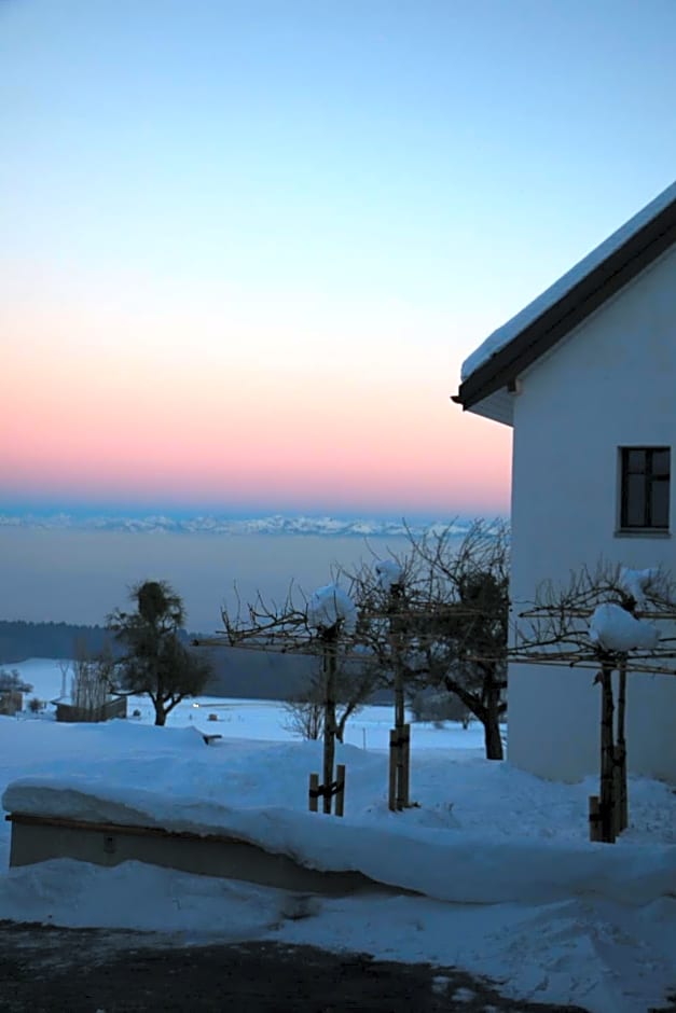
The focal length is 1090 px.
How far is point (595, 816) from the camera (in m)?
9.19
